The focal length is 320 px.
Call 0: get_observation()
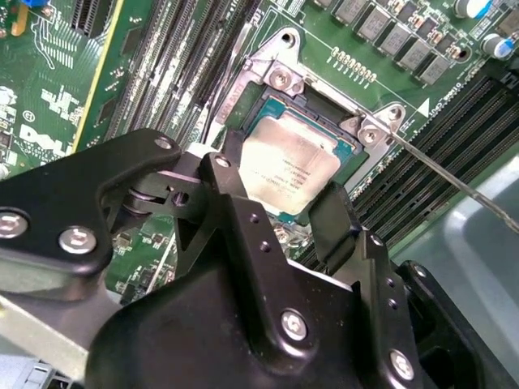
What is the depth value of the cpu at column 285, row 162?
147 mm
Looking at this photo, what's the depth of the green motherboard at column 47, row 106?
142 mm
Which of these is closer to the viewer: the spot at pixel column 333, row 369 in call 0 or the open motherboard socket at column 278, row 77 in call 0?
The spot at pixel column 333, row 369 in call 0
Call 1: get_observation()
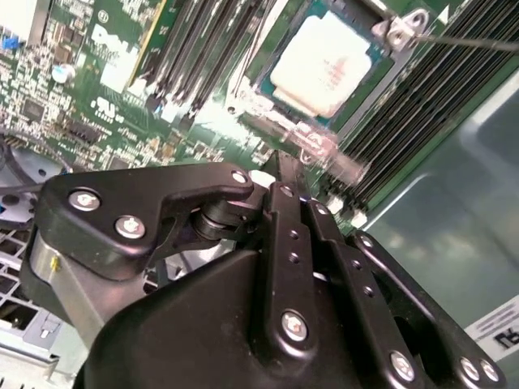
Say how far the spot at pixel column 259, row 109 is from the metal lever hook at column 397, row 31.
82 mm
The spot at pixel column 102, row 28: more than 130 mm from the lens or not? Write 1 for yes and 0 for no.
1
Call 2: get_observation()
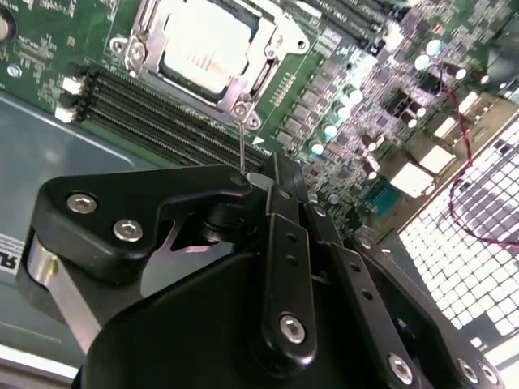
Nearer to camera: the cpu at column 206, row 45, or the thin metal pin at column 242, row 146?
The cpu
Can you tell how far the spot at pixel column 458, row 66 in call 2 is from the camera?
191 mm
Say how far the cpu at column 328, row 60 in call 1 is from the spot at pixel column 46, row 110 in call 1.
172 mm
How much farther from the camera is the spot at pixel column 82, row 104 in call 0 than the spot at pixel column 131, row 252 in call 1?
73 mm
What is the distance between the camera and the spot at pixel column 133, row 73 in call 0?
131 mm
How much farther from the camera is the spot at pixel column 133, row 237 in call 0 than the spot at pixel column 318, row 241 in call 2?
80 mm
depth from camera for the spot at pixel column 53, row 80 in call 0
136 mm
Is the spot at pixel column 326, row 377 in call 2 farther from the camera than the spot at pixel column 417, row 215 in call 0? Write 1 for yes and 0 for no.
0
